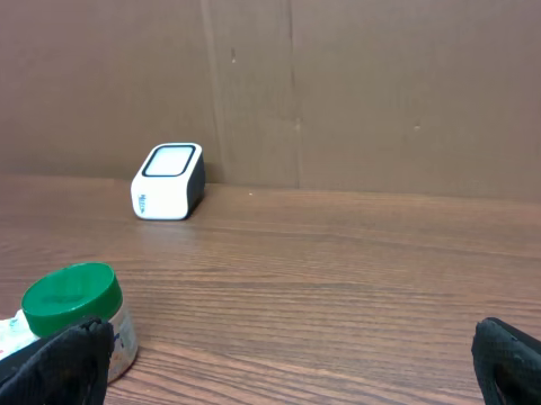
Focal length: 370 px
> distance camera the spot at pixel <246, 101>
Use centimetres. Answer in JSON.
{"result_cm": 62.5}
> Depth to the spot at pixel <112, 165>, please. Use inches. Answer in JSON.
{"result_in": 31.2}
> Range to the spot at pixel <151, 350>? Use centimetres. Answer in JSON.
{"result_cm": 34.2}
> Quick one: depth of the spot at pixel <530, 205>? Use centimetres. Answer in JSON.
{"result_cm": 52.9}
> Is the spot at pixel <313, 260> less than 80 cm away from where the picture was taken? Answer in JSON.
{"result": true}
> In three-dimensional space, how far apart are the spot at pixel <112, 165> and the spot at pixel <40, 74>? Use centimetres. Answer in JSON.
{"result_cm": 22.0}
